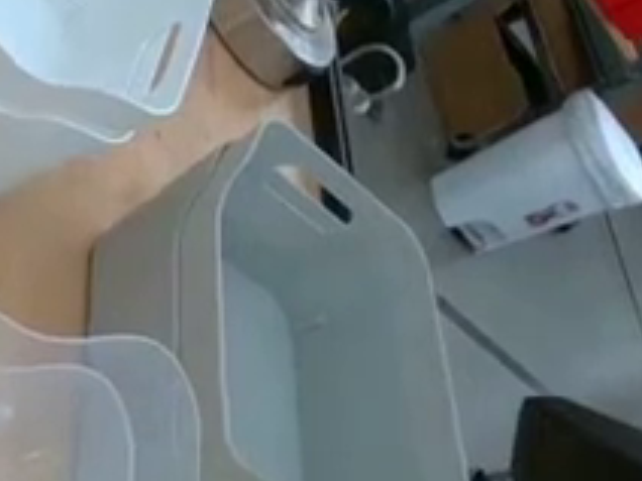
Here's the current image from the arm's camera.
1. The spot at pixel [561, 122] is how far from the camera?
1) 10.8 feet 2) 5.5 feet
1
2. The spot at pixel [71, 219] is how far from the camera?
1) 1.0 feet 2) 1.4 feet
2
3. The spot at pixel [592, 258] is how far from the camera?
1) 21.9 feet 2) 15.1 feet
2
4. The spot at pixel [301, 385] is how far from the camera?
1) 1.6 feet 2) 2.4 feet
1
5. The spot at pixel [607, 249] is how far from the camera?
1) 31.1 feet 2) 16.0 feet
2
6. The spot at pixel [549, 149] is how far from the camera?
1) 5.2 feet 2) 10.9 feet
2
7. Tell me how far into the scene the spot at pixel [637, 382] sits, measured from the camera.
1) 14.3 feet 2) 4.2 feet 3) 7.7 feet
1
8. Distance from the spot at pixel [71, 219] to the spot at pixel [607, 249]?
1) 33.0 feet 2) 22.5 feet 3) 15.3 feet
3
